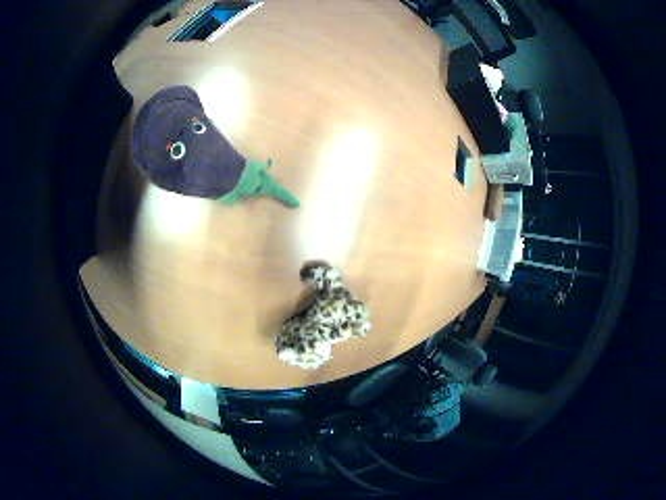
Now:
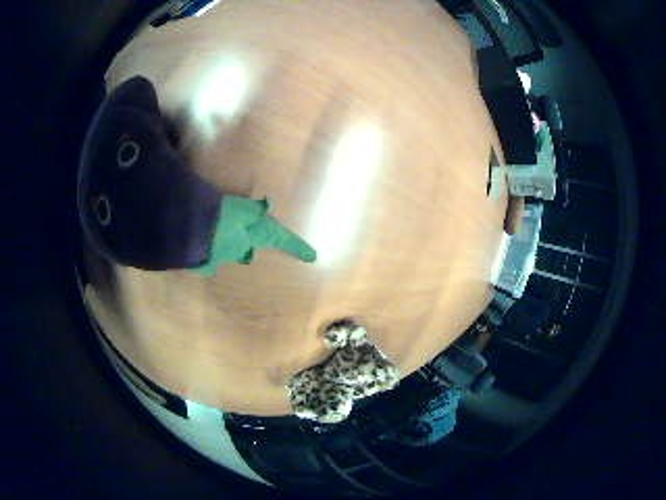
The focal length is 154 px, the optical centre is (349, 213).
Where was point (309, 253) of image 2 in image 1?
[294, 201]
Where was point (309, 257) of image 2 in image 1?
[294, 204]
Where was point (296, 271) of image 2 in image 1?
[284, 218]
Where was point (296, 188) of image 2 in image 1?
[287, 162]
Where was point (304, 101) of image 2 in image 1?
[293, 109]
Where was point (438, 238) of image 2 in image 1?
[405, 211]
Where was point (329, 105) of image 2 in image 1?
[309, 111]
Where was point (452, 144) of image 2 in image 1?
[414, 135]
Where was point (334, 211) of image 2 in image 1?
[312, 178]
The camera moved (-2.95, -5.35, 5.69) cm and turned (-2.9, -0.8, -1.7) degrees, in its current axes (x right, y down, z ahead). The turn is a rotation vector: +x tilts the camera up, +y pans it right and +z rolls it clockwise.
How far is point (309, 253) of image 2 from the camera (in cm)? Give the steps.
Match in image 1: (294, 201)
Lens distortion: small
Without the rotation = (294, 201) rotated by (2.9, 0.8, 1.7) degrees = (297, 192)
Shift in y = 192 - 253 = -61 px
Pixels from centre = 192 - 213 = -21 px
Depth = (focal length * move down - pixels from centre * move ahead) / shift = (154 * (-5.35) - (-21) * 5.69) / (-61) = (-823.9 - (-119.49)) / (-61) = -704.41 / (-61) = 11.5 cm
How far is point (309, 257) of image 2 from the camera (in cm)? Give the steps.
Match in image 1: (294, 204)
Lens distortion: small
Without the rotation = (294, 204) rotated by (2.9, 0.8, 1.7) degrees = (297, 195)
Shift in y = 195 - 257 = -62 px
Pixels from centre = 195 - 213 = -18 px
Depth = (focal length * move down - pixels from centre * move ahead) / shift = (154 * (-5.35) - (-18) * 5.69) / (-62) = (-823.9 - (-102.42)) / (-62) = -721.48 / (-62) = 11.6 cm
